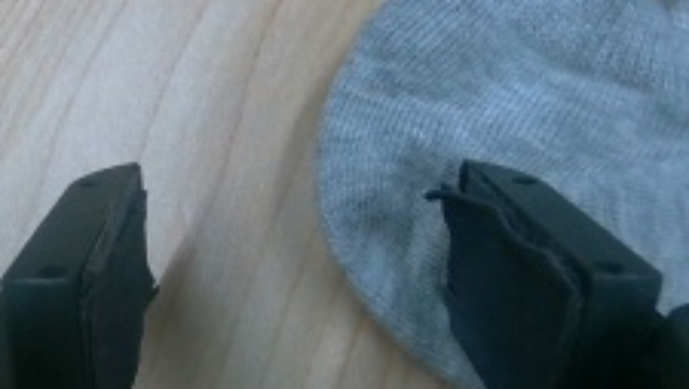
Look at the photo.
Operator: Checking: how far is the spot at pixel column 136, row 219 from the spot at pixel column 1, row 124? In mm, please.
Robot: 45
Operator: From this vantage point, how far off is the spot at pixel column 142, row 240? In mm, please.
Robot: 93
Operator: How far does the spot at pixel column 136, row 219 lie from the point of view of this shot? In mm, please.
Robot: 91
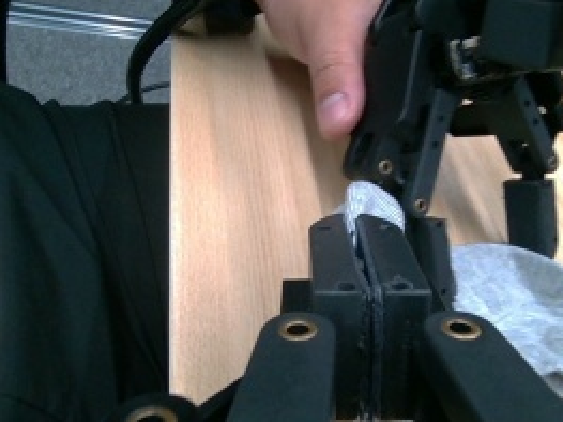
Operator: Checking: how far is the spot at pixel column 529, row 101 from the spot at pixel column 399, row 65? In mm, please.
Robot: 74
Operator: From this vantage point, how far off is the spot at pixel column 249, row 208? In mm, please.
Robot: 213
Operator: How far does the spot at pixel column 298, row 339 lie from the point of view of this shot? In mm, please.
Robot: 66
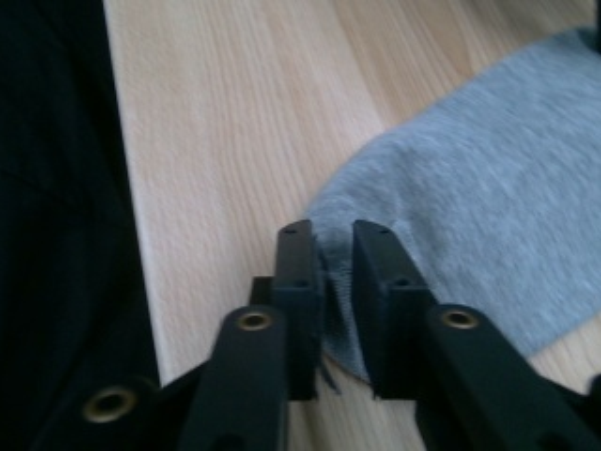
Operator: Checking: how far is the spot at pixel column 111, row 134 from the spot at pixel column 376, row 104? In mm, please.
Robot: 142
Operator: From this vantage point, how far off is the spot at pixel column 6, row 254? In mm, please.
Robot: 158
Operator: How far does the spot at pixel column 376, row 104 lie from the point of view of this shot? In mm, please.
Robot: 140
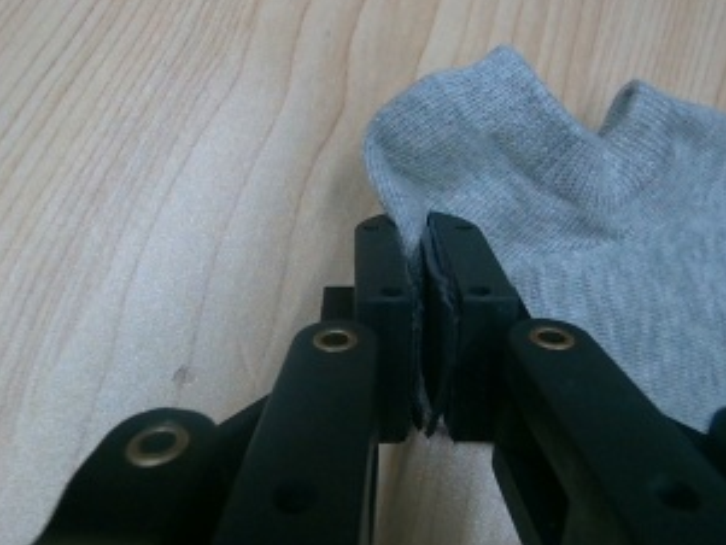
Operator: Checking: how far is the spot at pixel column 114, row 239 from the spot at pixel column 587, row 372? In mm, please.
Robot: 97
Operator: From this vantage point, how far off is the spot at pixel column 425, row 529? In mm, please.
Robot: 97
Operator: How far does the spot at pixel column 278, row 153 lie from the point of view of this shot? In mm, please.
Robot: 122
